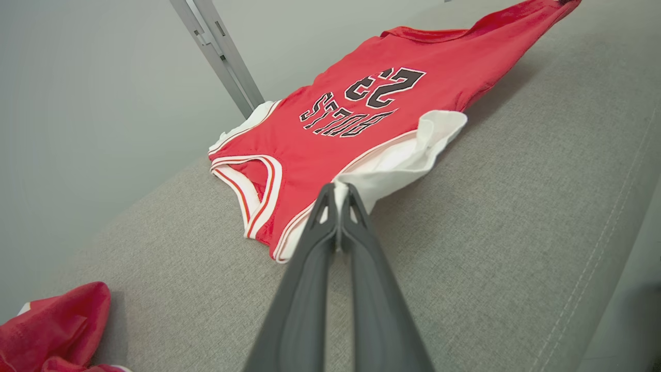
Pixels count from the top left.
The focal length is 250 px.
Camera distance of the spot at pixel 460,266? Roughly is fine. 19 centimetres
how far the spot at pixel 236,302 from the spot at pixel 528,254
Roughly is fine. 24 centimetres
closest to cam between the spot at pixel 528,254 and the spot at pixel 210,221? The spot at pixel 528,254
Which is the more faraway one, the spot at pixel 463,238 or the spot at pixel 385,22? The spot at pixel 385,22
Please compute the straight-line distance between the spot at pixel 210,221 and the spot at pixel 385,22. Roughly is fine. 96 centimetres
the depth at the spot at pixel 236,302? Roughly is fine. 22 centimetres
